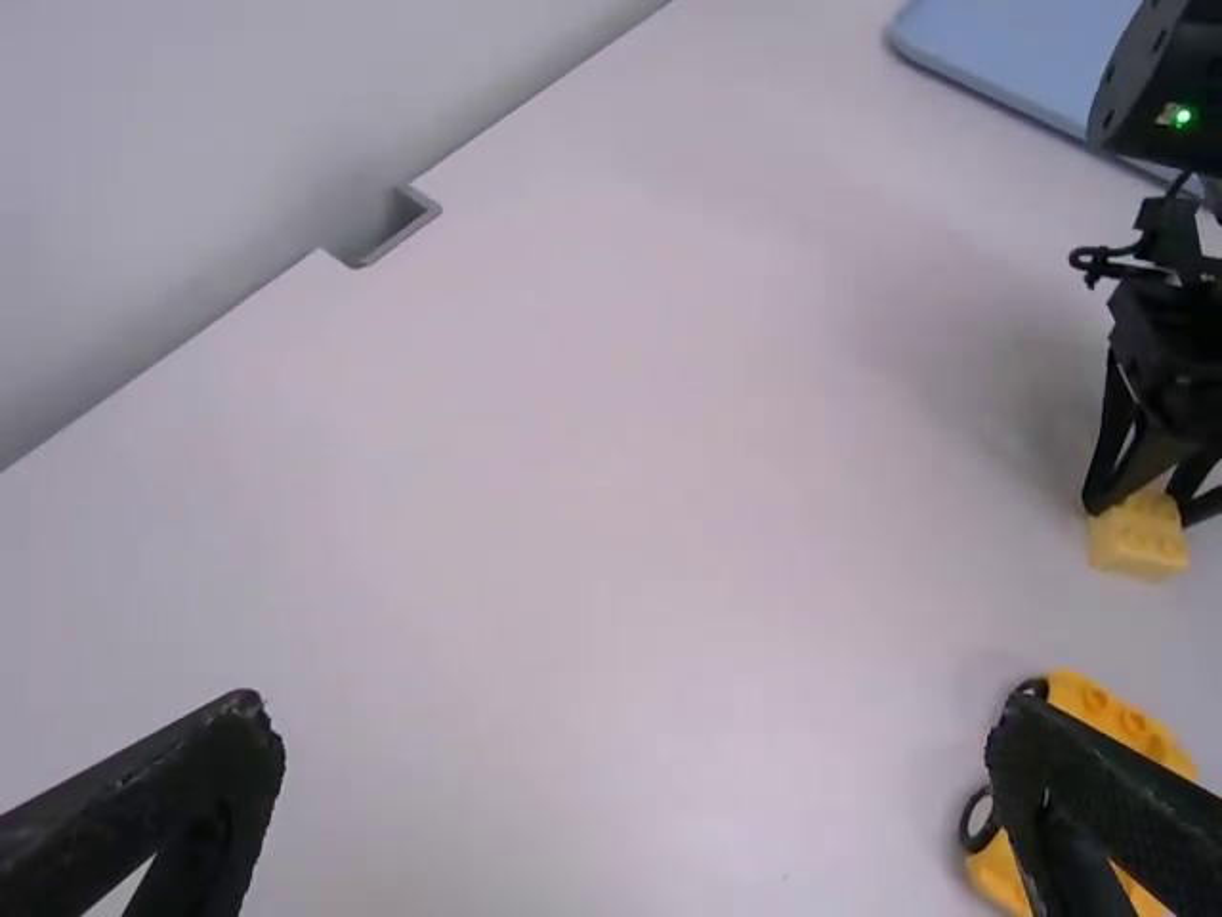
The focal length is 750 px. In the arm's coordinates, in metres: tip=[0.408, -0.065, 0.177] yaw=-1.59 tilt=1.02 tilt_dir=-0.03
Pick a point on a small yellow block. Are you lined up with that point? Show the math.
Small yellow block: pixel (1138, 539)
Where the gripper would land if lowered vertically: (622, 865)
Offset right in the picture ≈ 0.233 m
Offset up in the picture ≈ 0.128 m
Picture right, in the arm's axes = (cos(yaw), sin(yaw)) = (cos(-1.59), sin(-1.59)) = (-0.019, -1.000)
Picture up, in the arm's axes = (-sin(yaw), cos(yaw)) = (1.000, -0.019)
Move = offset right × picture right + offset up × picture up = 0.233 × (-0.019, -1.000) + 0.128 × (1.000, -0.019) = (0.124, -0.235) m
Goal = tip + move = (0.408, -0.065) + (0.124, -0.235) = (0.532, -0.300) m
Length of the move = √(0.124² + (-0.235)²) = 0.266 m
Lined up (within 0.02 m)? 0.266 ≥ 0.02, so no
